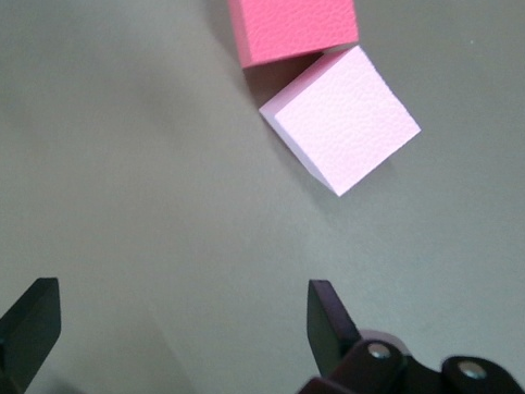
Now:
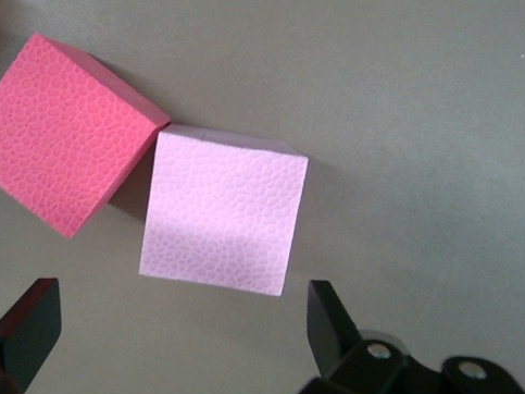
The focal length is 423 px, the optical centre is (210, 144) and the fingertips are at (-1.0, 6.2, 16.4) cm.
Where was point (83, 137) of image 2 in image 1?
[314, 10]
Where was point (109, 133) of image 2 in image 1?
[330, 21]
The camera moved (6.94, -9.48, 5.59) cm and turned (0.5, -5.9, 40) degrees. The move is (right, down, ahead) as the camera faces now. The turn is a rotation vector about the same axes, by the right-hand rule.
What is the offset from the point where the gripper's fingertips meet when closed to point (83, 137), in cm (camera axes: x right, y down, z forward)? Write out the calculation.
In image 1: (314, 10)
Lens distortion: small
With the camera's turn undone = (314, 10) rotated by (-0.5, 5.9, -40) degrees = (245, -39)
Disparity in y = -39 - 137 = -176 px
Pixels from centre = -39 - 144 = -183 px
Depth = (focal length * move down - pixels from centre * move ahead) / disparity = (423 * (-9.48) - (-183) * 5.59) / (-176) = (-4010.04 - (-1022.97)) / (-176) = -2987.07 / (-176) = 17.0 cm
Right of the camera = (x - centre x) * depth / focal length = (83 - 210) * 17.0 / 423 = -5.1 cm
Down from the camera = (y - centre y) * depth / focal length = (137 - 144) * 17.0 / 423 = -0.3 cm
From the fingertips = (right, down, depth) - fingertips = (-5.1, -0.3, 17.0) - (-1.0, 6.2, 16.4) = (-4.1, -6.5, 0.6) cm
Would the fingertips close on that exact spot? no
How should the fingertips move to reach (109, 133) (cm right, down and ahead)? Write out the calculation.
In image 1: (330, 21)
Lens distortion: small
With the camera's turn undone = (330, 21) rotated by (-0.5, 5.9, -40) degrees = (265, -42)
Disparity in y = -42 - 133 = -175 px
Pixels from centre = -42 - 144 = -186 px
Depth = (focal length * move down - pixels from centre * move ahead) / disparity = (423 * (-9.48) - (-186) * 5.59) / (-175) = (-4010.04 - (-1039.74)) / (-175) = -2970.3 / (-175) = 17.0 cm
Right of the camera = (x - centre x) * depth / focal length = (109 - 210) * 17.0 / 423 = -4.1 cm
Down from the camera = (y - centre y) * depth / focal length = (133 - 144) * 17.0 / 423 = -0.4 cm
From the fingertips = (right, down, depth) - fingertips = (-4.1, -0.4, 17.0) - (-1.0, 6.2, 16.4) = (-3.1, -6.6, 0.6) cm
Would the fingertips close on that exact spot? no
